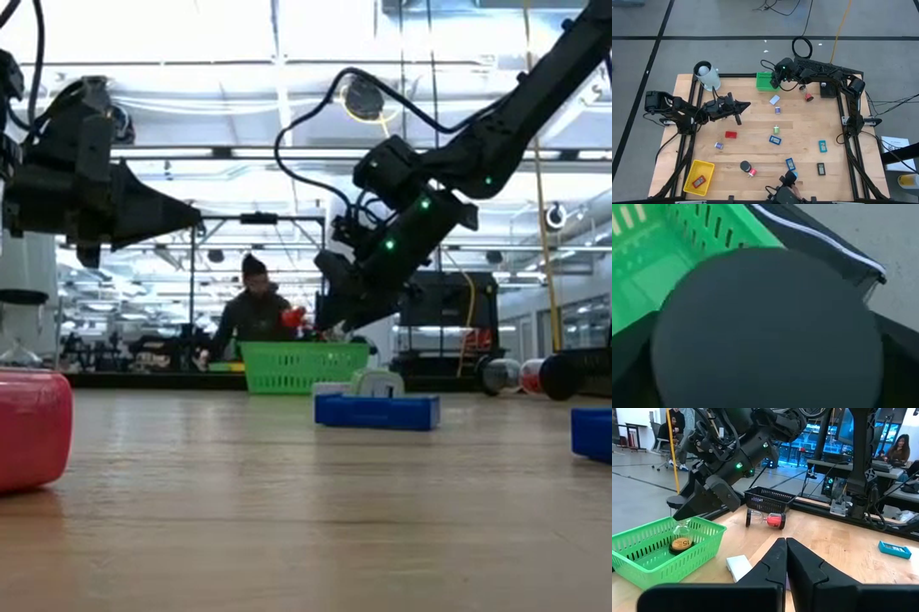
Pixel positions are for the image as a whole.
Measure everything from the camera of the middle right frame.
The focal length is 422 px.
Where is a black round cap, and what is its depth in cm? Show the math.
Position in the image: (766, 360)
Edges: (651, 361), (882, 361)
Apparent size = 882 − 651 = 231 px
Actual size ≈ 4.2 cm
Depth = focal length × actual size / apparent size = 422 × 4.2 / 231 = 7.7 cm
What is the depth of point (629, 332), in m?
0.090
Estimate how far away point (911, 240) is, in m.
1.129
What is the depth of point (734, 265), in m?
0.084
